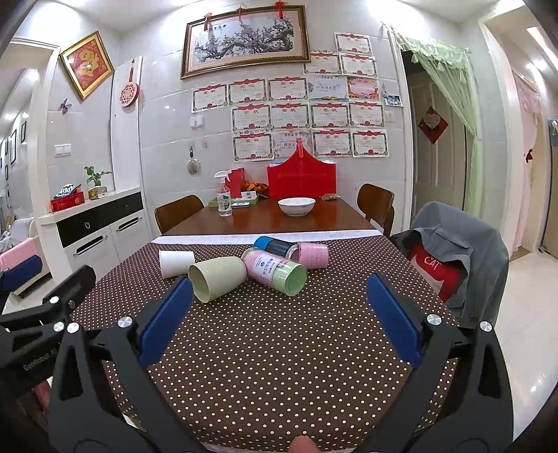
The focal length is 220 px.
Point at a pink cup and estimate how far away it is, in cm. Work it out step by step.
Location: (313, 255)
Edges: (292, 255), (328, 256)
Size in the image = sqrt((328 - 292)^2 + (256 - 255)^2) = 36 px
True size ≈ 7.9 cm
Distance = focal length * true size / size in the image = 220 * 7.9 / 36 = 48.3 cm
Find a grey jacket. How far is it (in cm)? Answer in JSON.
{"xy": [452, 235], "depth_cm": 55.2}
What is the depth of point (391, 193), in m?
0.931
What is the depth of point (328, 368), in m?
0.227
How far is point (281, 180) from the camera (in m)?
1.281
